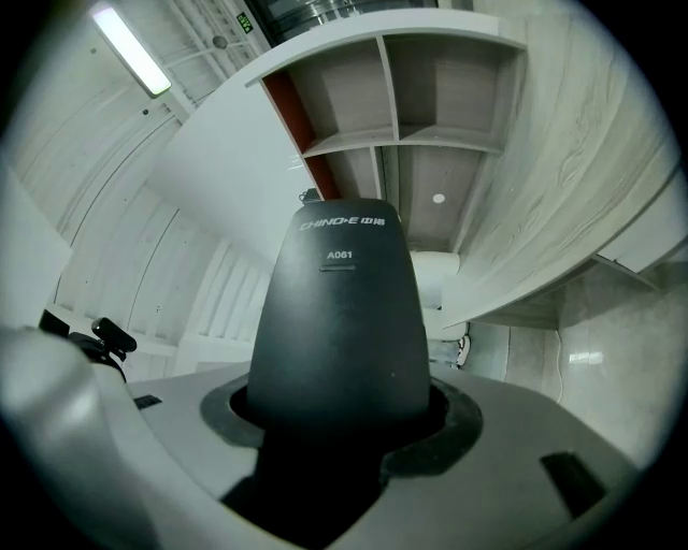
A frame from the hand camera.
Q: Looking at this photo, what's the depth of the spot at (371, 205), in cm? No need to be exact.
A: The spot at (371, 205) sits about 10 cm away.
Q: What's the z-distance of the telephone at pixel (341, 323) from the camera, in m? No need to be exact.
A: I'd estimate 0.07 m.
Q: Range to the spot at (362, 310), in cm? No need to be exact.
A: I'd say 7 cm.
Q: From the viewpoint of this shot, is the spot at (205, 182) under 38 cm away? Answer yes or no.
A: No.
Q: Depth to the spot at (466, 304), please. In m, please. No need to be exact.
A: 0.47 m or so.
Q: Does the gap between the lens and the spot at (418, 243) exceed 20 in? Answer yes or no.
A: Yes.
